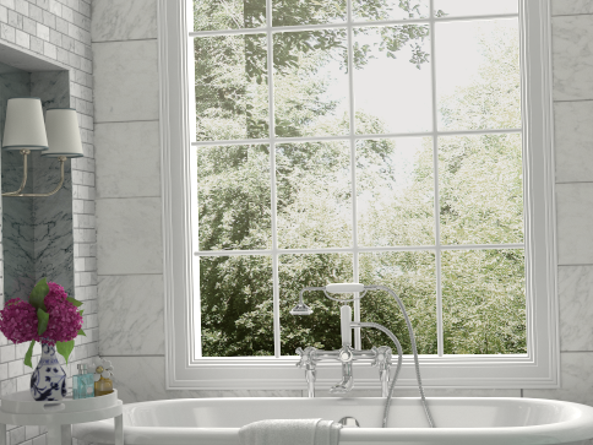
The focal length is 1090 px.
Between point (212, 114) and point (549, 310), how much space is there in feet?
20.0

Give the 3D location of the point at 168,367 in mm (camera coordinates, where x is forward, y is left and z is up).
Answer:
(5143, 604, -684)

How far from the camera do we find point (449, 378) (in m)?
4.89

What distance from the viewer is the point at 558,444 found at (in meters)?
3.89

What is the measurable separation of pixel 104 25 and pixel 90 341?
150cm

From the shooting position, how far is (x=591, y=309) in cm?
477

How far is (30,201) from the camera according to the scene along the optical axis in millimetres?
4964

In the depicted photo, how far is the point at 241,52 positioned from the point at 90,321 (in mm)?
5675

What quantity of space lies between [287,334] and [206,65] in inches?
105

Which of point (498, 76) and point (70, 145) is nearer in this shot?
point (70, 145)

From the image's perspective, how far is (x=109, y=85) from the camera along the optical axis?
17.2 ft

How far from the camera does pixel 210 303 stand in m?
10.4

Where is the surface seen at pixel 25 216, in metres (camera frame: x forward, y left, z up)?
(4.91, 1.21, 0.03)

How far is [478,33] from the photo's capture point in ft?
32.6

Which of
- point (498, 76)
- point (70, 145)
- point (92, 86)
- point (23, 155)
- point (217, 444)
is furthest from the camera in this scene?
point (498, 76)

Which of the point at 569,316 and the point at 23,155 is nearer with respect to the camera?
the point at 23,155

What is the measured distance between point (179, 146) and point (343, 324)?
116cm

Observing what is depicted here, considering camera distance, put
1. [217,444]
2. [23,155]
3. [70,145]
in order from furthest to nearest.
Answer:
1. [70,145]
2. [23,155]
3. [217,444]

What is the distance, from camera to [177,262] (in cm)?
515

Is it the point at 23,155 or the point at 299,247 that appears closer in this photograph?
the point at 23,155

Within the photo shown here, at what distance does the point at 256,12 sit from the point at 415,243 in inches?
105

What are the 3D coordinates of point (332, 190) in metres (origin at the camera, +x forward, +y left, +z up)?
(10.18, -0.34, 0.30)

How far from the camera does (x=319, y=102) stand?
33.5ft
